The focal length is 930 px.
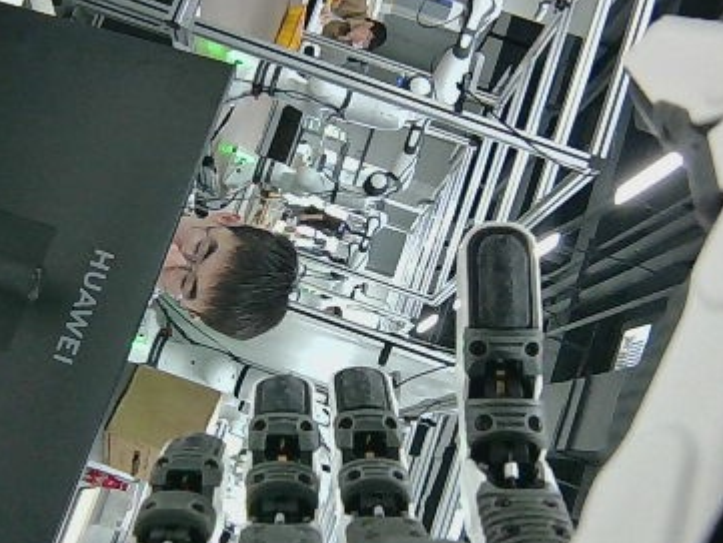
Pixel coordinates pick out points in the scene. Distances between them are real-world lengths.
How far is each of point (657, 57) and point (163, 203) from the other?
0.74 meters

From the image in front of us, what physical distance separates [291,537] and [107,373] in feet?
2.04

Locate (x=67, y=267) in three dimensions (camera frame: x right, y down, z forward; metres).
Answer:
(-0.262, -0.004, 0.814)

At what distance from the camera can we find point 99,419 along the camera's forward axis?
30.67 inches

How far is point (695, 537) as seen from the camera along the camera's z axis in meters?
0.09

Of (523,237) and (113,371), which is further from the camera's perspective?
(113,371)

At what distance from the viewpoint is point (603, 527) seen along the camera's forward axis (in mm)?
104

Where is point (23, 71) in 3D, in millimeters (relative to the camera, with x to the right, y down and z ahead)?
(-324, -192, 875)

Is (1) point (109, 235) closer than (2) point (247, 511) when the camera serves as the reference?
No

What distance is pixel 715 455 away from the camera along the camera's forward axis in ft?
0.31

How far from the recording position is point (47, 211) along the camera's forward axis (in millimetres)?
830

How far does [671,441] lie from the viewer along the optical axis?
9.9 cm

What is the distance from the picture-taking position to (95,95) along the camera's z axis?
86.9 cm

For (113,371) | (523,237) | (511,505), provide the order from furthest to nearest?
1. (113,371)
2. (523,237)
3. (511,505)

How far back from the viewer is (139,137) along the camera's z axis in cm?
85.6

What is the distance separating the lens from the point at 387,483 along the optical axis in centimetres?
22.4

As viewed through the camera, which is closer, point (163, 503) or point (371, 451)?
point (163, 503)

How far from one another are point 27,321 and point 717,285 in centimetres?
76.9

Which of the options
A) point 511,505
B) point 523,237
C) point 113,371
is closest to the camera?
point 511,505

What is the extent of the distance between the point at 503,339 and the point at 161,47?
29.16 inches

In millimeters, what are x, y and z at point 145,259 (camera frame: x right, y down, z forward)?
(-194, -11, 822)

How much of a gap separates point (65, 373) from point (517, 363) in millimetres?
645

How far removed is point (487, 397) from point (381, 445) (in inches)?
1.55
